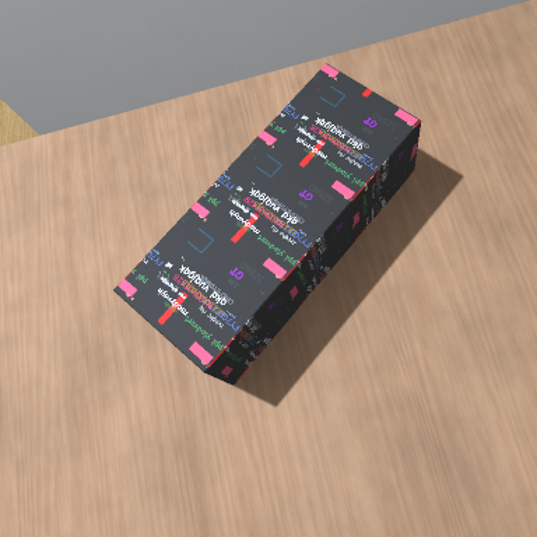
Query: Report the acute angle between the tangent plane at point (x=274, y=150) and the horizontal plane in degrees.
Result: About 0°
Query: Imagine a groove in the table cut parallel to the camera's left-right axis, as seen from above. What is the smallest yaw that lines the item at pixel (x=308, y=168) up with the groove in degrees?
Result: About 49°
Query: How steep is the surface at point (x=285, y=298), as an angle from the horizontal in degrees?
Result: About 90°
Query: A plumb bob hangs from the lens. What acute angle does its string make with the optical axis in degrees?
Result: About 22°
